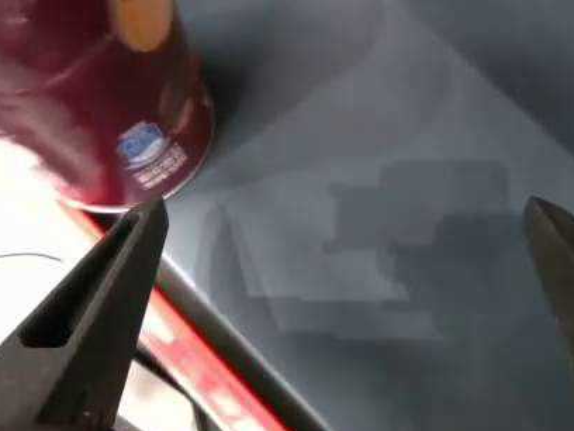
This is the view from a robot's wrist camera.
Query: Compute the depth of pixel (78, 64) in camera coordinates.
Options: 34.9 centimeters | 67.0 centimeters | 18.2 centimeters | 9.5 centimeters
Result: 9.5 centimeters
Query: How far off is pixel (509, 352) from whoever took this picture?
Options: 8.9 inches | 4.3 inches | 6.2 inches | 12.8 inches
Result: 6.2 inches
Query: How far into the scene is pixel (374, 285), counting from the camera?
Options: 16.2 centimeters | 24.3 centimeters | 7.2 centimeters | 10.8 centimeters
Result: 16.2 centimeters
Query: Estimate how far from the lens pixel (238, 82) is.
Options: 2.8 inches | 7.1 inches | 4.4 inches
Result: 7.1 inches
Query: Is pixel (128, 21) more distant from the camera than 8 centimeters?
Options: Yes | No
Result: Yes
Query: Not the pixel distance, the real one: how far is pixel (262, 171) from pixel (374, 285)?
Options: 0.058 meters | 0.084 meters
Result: 0.058 meters
